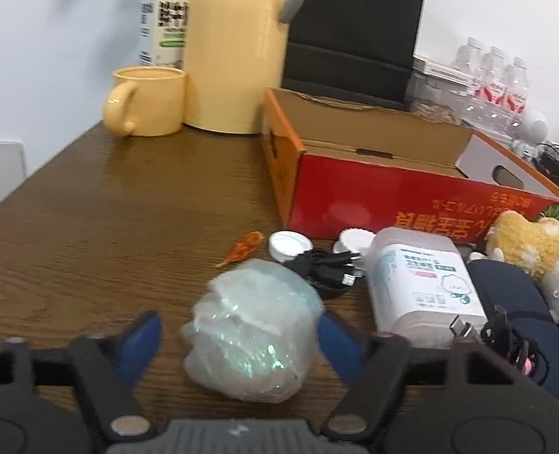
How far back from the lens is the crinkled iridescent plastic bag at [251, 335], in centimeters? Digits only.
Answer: 13.5
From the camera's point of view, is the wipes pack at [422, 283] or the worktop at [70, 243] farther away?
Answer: worktop
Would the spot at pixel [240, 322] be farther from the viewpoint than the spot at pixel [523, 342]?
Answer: No
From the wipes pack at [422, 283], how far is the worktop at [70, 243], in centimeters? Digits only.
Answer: 23.9
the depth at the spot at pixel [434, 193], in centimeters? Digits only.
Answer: 28.3
